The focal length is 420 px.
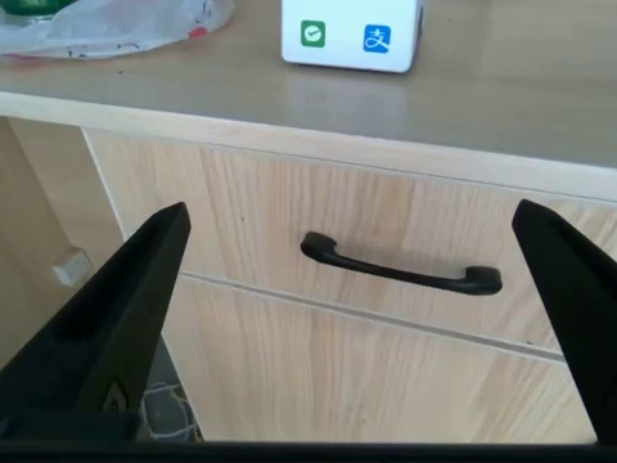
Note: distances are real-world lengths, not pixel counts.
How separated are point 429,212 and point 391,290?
81mm

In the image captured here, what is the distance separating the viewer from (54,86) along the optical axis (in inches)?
11.21

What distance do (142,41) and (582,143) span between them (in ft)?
0.999

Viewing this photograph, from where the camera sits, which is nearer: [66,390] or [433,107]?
[66,390]

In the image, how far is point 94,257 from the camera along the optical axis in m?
1.260

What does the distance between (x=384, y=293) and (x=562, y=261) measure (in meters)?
0.223

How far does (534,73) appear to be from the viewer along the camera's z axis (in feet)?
1.009

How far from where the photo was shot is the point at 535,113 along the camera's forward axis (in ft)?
0.863

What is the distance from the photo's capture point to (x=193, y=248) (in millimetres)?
338

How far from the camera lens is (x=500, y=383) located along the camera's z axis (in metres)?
0.370

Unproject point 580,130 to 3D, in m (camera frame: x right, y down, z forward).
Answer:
(0.167, -0.062, 0.250)

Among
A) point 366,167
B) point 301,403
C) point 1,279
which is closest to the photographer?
point 366,167

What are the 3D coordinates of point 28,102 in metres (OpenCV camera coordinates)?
(-0.181, -0.084, 0.278)

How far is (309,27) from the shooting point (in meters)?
0.287

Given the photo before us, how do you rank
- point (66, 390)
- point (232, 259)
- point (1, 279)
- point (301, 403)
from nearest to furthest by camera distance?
point (66, 390) → point (232, 259) → point (301, 403) → point (1, 279)

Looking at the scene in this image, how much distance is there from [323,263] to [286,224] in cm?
3.7

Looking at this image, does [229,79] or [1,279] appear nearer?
[229,79]

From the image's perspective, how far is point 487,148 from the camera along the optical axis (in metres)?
0.231

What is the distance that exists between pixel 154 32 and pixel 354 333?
0.948 feet

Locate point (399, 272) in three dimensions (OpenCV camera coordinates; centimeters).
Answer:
(6.1, 2.8, 28.2)

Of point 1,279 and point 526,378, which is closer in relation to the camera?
point 526,378

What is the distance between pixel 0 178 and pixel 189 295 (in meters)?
0.928

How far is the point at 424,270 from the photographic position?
0.289 meters
